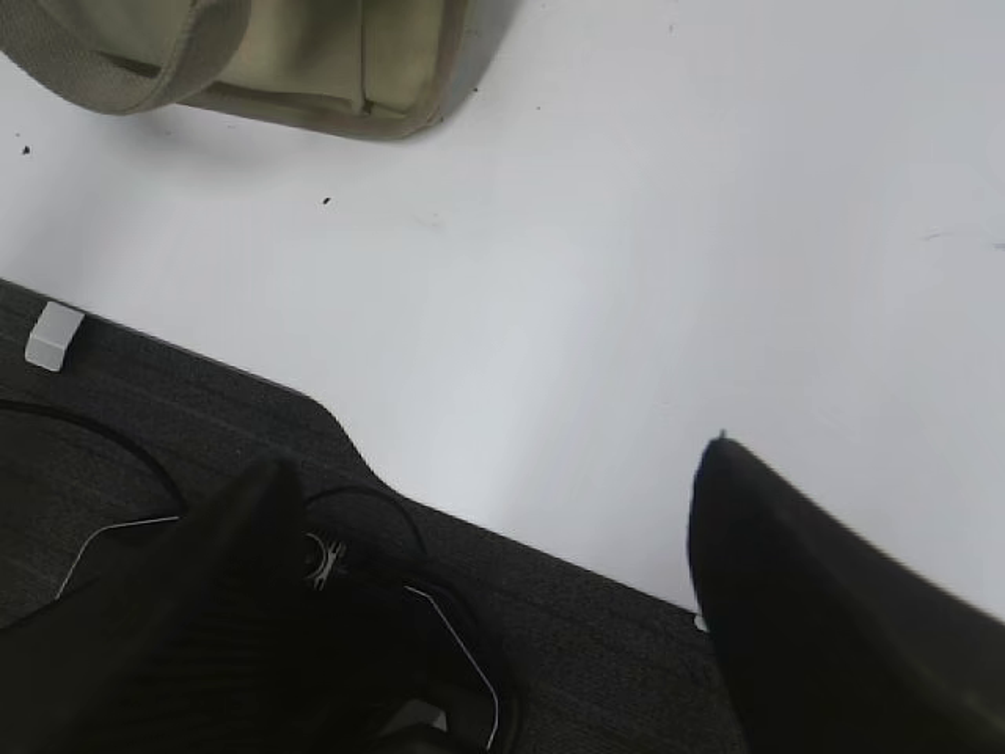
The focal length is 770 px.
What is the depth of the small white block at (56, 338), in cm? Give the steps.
Actual span ≈ 5.8 cm
Edge pixels: (33, 327), (70, 344)
Apparent span = √((70 - 33)² + (344 - 327)²) = 41 px
Distance from the camera = focal length · actual span / apparent span = 770 · 5.8 / 41 = 108.9 cm
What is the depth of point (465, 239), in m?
0.343
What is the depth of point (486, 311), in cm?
33.3
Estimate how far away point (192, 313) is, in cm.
34.1
